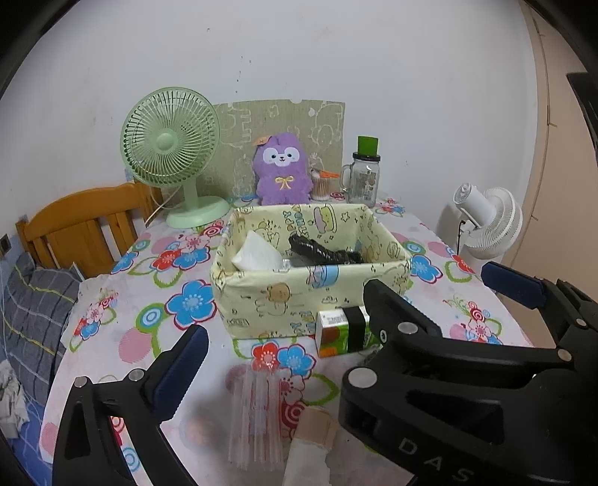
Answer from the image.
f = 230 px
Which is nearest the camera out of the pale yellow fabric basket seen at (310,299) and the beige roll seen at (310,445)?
beige roll
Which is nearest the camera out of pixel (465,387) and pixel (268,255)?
pixel (465,387)
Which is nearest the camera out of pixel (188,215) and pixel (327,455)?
pixel (327,455)
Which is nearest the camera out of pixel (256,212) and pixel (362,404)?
pixel (362,404)
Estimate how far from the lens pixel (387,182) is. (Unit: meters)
0.69
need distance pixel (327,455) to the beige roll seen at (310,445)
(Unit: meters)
0.02
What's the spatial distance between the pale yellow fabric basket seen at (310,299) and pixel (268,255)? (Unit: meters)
0.10
